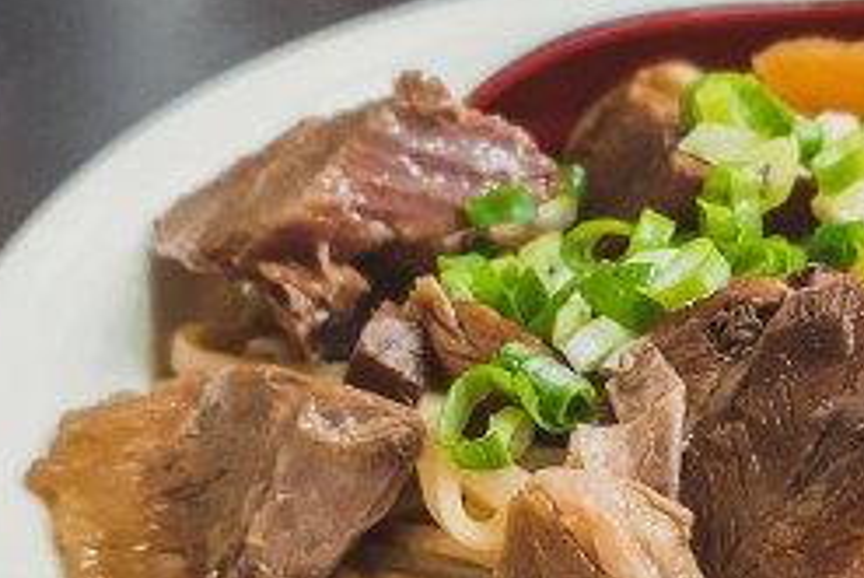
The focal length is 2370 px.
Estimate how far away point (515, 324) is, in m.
0.317
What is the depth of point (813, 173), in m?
0.333
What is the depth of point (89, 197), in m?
0.337
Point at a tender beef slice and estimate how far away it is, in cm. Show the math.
Pixel: (351, 204)
Endpoints: (190, 267), (526, 134)
Apparent span = sqrt((526 - 190)^2 + (267 - 134)^2) = 361 px
Actual span ≈ 5.1 cm
Distance from the camera = focal length * actual span / apparent span = 2370 * 5.1 / 361 = 33.5 cm
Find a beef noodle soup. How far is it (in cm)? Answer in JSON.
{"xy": [680, 502], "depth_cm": 29.2}
